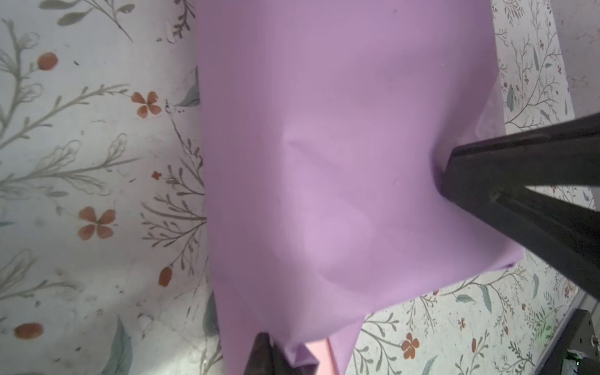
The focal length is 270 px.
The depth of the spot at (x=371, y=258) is 8.3 centimetres.
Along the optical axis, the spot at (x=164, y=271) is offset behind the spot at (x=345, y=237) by 4.0 centimetres.
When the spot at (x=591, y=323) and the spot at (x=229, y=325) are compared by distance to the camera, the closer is the spot at (x=229, y=325).
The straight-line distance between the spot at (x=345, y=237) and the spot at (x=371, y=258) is 1.1 centimetres.
